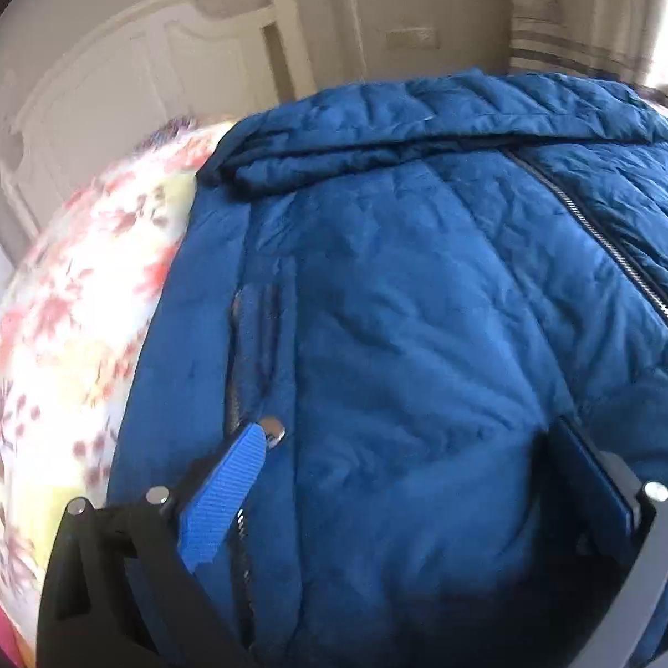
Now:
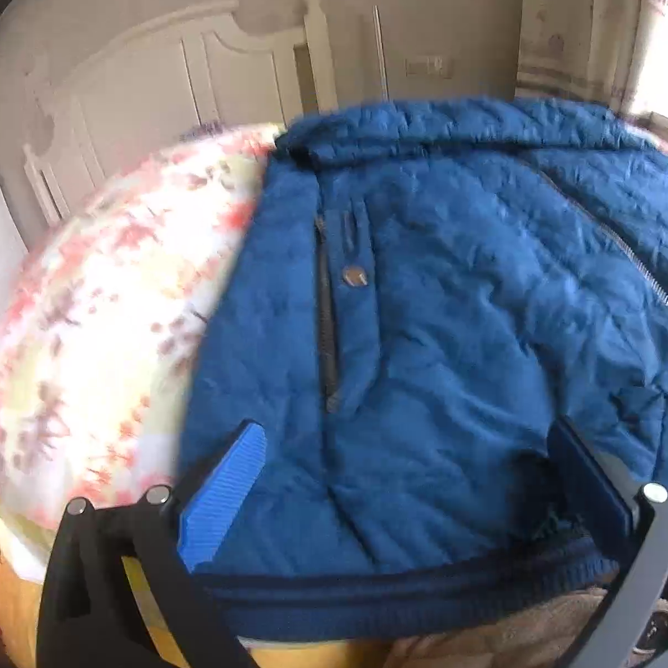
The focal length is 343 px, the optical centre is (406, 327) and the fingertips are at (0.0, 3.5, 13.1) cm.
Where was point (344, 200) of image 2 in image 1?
[270, 259]
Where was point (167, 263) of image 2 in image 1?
[87, 354]
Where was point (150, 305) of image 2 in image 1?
[68, 424]
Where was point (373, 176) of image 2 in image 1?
[313, 213]
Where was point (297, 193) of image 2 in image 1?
[218, 243]
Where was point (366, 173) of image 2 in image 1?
[308, 204]
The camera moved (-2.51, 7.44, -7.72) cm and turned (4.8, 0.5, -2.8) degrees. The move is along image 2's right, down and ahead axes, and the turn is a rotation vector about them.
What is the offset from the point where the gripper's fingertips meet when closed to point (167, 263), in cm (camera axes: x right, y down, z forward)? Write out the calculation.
Same point in image 1: (87, 354)
Lens distortion: too large to triangulate
Depth by eye ≈ 22.8 cm
Right of the camera ≈ -19.6 cm
Down from the camera ≈ -5.3 cm
Offset = (right, down, depth) - fingertips = (-19.6, -5.3, 22.8) - (0.0, 3.5, 13.1) = (-19.6, -8.8, 9.7) cm
Is that point where the fingertips would close? no
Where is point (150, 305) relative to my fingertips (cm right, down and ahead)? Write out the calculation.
Same point in image 1: (68, 424)
Lens distortion: too large to triangulate
Depth by eye ≈ 19.8 cm
Right of the camera ≈ -18.6 cm
Down from the camera ≈ -1.6 cm
Offset = (right, down, depth) - fingertips = (-18.6, -1.6, 19.8) - (0.0, 3.5, 13.1) = (-18.6, -5.1, 6.7) cm
Is that point where the fingertips would close? no
